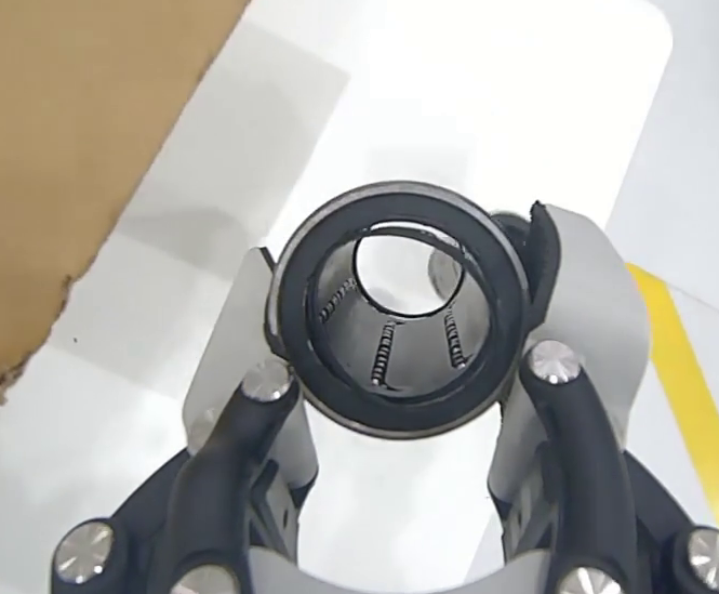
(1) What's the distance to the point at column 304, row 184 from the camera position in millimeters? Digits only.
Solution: 328
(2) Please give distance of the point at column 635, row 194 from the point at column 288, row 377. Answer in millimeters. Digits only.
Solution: 1100
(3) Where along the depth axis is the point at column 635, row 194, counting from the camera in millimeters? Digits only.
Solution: 999
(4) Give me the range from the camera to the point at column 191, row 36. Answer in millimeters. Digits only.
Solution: 163
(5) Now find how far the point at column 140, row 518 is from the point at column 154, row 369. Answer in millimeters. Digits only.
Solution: 245
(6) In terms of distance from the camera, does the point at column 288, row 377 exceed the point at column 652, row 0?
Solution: No.
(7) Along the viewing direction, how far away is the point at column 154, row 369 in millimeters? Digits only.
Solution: 315
